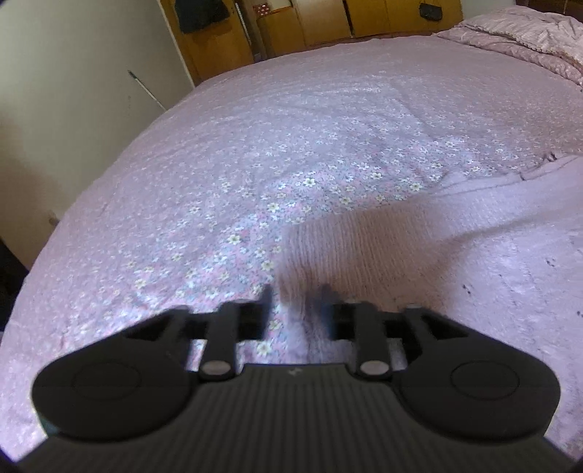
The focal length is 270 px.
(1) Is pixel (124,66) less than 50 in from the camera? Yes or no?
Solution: No
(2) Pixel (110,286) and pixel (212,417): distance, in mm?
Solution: 278 mm or so.
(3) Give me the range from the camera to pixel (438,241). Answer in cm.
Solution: Depth: 18.2 cm.
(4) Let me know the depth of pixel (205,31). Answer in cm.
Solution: Approximately 231.9 cm.
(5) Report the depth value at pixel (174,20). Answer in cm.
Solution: Approximately 222.2 cm.
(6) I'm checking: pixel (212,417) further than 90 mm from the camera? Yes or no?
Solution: No
